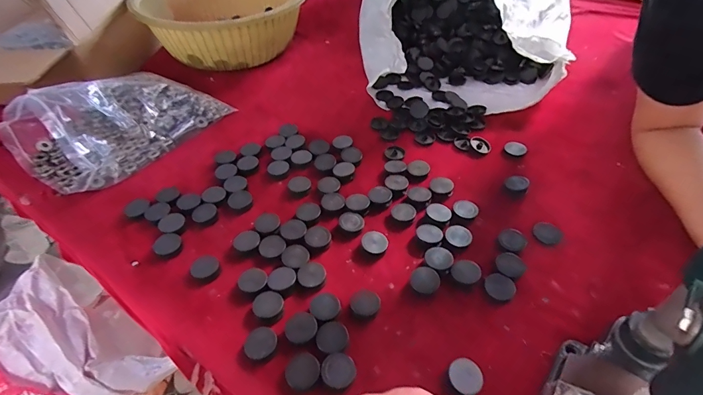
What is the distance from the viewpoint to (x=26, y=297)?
2.237ft

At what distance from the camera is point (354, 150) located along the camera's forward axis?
0.594 meters

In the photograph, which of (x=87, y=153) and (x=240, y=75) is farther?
(x=240, y=75)

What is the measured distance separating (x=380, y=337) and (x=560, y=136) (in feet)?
1.475

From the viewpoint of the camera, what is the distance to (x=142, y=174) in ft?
1.925

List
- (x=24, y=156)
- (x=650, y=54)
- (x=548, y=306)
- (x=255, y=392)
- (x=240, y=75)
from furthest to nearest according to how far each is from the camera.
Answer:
(x=240, y=75) > (x=24, y=156) > (x=650, y=54) > (x=548, y=306) > (x=255, y=392)

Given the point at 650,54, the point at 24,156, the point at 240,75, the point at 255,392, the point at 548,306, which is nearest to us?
the point at 255,392

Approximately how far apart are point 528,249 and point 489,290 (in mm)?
90

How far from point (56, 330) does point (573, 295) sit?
81.5 cm

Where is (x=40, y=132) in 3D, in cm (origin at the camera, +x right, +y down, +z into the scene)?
(-53.0, -11.0, 64.6)

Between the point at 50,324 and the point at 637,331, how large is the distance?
2.830ft

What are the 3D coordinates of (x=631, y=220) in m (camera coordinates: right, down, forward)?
(0.366, 0.030, 0.497)

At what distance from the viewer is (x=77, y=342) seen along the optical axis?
66.5 cm

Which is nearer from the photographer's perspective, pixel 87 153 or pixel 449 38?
pixel 87 153

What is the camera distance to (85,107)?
59.3 centimetres

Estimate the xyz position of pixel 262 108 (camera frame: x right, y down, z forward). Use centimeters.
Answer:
(-15.2, -15.2, 64.6)

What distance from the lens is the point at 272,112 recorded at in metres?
0.659

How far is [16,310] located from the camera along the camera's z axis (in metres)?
0.658

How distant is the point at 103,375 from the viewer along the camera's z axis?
665 millimetres

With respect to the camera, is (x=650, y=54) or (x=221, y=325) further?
(x=650, y=54)

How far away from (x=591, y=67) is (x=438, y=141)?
410mm

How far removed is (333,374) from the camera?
365 mm

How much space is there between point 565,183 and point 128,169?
66.6 centimetres
